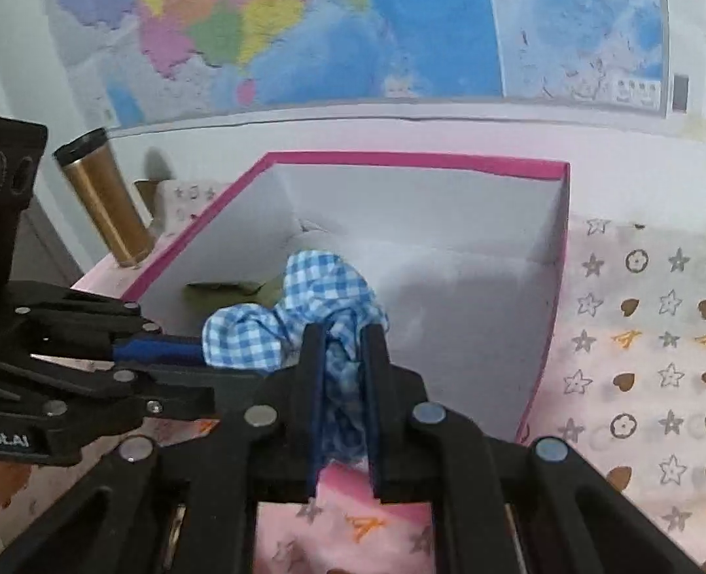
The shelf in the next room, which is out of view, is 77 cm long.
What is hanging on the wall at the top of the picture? A colorful map
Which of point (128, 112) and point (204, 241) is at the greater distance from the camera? point (128, 112)
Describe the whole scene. Black robot grippers hold a blue and white checked cloth over an open white box with pink edges. The box sits on a pink cloth printed with stars, hearts and other small shapes. Behind it are a gold tumbler with a dark lid and a large map on a white wall.
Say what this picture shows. Two black robot grippers are handling a checked blue and white cloth at an open white box on a patterned pink surface.
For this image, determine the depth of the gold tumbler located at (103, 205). 46.3 centimeters
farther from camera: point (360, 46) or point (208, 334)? point (360, 46)
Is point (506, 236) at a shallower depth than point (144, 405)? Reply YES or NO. NO
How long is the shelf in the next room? The shelf in the next room is 77 cm long.
